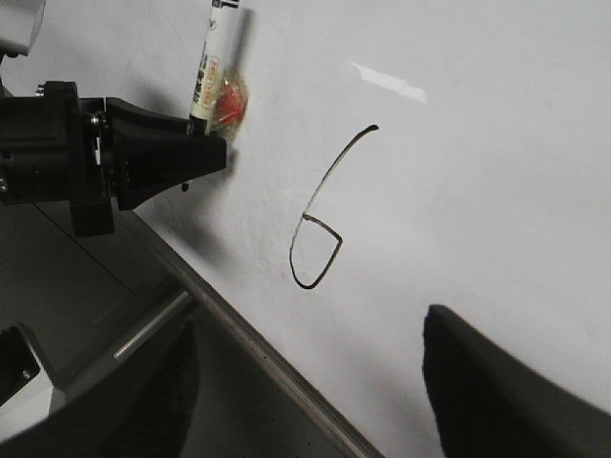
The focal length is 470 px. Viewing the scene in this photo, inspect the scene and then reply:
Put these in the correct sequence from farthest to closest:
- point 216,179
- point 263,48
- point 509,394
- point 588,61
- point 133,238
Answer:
point 133,238, point 216,179, point 263,48, point 588,61, point 509,394

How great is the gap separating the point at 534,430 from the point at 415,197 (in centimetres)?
17.4

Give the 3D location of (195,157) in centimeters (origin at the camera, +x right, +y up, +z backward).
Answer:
(-7.4, 4.0, -30.5)

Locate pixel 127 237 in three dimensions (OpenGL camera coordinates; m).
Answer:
(-0.172, -0.017, -0.444)

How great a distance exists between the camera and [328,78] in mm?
265

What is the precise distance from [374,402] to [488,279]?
0.345 ft

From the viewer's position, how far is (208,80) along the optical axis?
30.0 cm

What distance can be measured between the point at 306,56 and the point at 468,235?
140 mm

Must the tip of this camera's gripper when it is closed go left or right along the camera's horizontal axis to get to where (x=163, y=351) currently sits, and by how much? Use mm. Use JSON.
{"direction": "left", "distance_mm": 29}

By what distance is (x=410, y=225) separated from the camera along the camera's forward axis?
238 millimetres

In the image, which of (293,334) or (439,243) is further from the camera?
(293,334)

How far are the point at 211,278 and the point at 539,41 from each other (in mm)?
277

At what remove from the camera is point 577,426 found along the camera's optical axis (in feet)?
0.22

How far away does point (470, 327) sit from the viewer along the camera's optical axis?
101 millimetres

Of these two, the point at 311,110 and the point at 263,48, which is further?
the point at 263,48

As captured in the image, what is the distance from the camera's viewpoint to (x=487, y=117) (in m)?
0.20

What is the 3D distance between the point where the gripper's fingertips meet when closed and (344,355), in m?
0.17

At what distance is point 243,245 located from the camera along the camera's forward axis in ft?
1.11

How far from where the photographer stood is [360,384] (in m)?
0.27

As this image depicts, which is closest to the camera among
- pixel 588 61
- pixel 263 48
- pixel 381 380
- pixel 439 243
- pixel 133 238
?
pixel 588 61

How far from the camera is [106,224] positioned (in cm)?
28.3

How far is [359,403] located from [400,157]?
14.6 centimetres

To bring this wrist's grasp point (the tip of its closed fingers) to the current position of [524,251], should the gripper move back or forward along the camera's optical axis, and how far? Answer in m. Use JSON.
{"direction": "forward", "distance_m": 0.082}

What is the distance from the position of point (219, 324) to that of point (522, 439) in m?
0.32

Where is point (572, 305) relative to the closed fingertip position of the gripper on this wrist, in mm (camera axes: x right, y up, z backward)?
(105, -3, -72)

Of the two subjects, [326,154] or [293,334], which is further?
[293,334]

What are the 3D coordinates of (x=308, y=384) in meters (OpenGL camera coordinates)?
(0.000, -0.107, -0.305)
